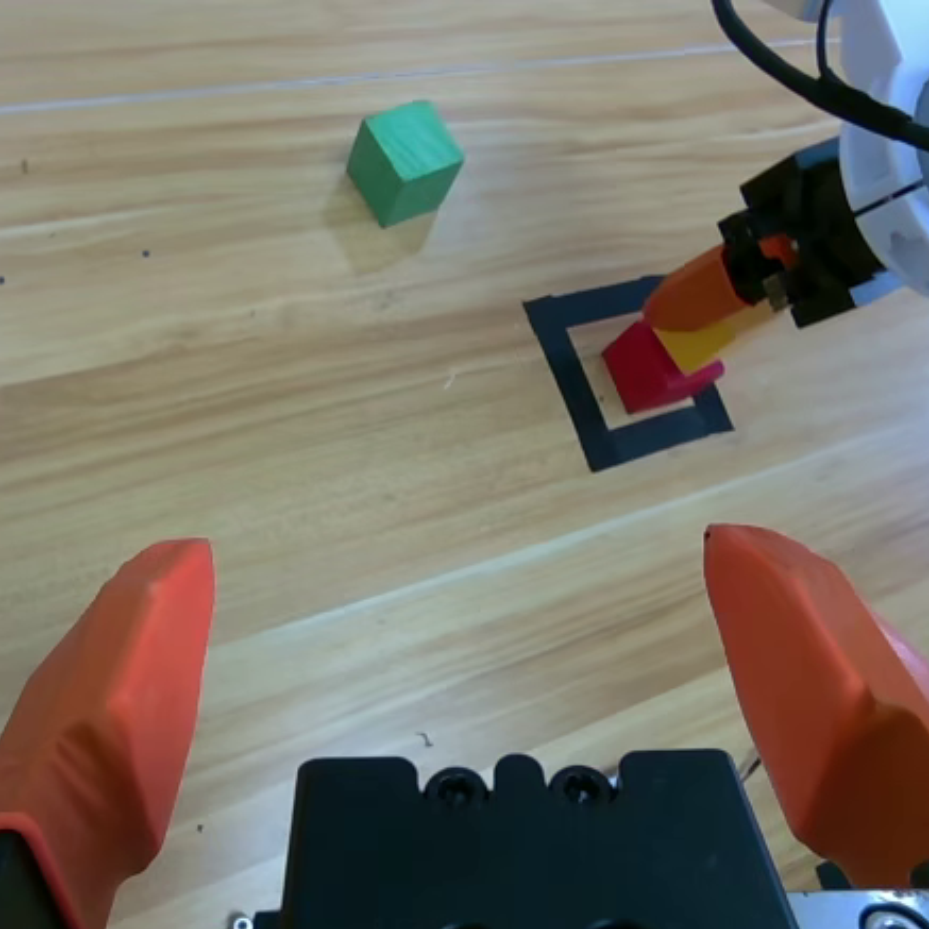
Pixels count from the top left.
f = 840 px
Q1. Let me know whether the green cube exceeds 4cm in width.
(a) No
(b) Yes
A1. b

